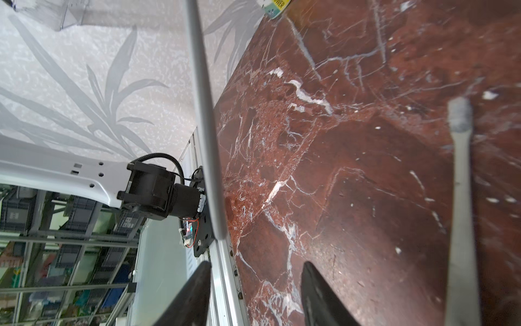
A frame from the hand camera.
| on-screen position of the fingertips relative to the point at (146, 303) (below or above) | Above |
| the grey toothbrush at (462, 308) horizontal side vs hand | Right |
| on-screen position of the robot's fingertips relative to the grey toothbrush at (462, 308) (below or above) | Above |
